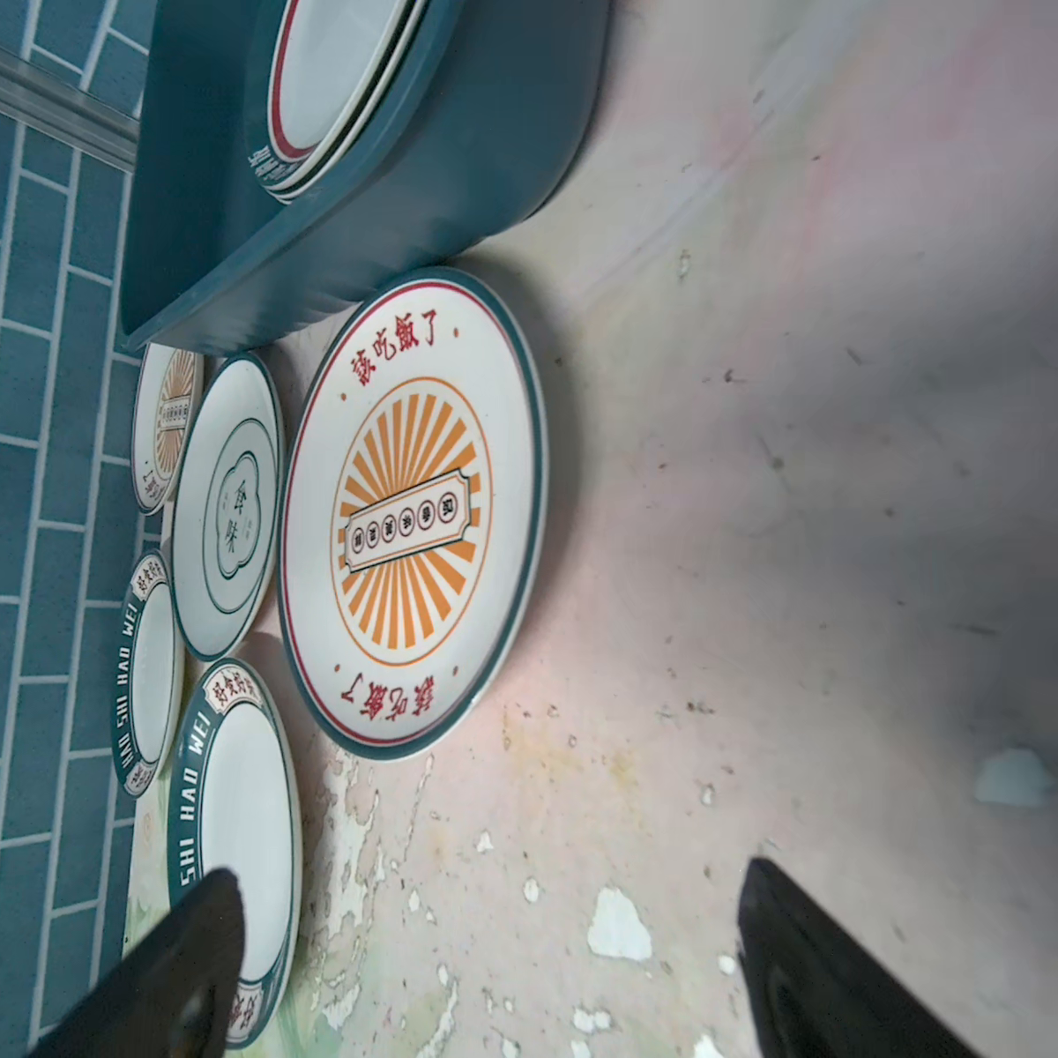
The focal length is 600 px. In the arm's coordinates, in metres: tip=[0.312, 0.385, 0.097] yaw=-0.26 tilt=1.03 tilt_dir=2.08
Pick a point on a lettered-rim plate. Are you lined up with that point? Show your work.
Lettered-rim plate: pixel (234, 689)
Where the gripper would land if lowered vertically: (726, 816)
Gap right in the picture: about -0.293 m
Gap up in the picture: about 0.027 m
Picture right, in the arm's axes = (cos(yaw), sin(yaw)) = (cos(-0.26), sin(-0.26)) = (0.966, -0.257)
Picture up, in the arm's axes = (-sin(yaw), cos(yaw)) = (0.257, 0.966)
Move = gap right * picture right + gap up * picture up = -0.293 * (0.966, -0.257) + 0.027 * (0.257, 0.966) = (-0.276, 0.101) m
Goal = tip + move = (0.312, 0.385) + (-0.276, 0.101) = (0.036, 0.486) m
Length of the move = sqrt((-0.276)^2 + 0.101^2) = 0.294 m
Lined up (within 0.02 m)? 0.294 >= 0.02, so no
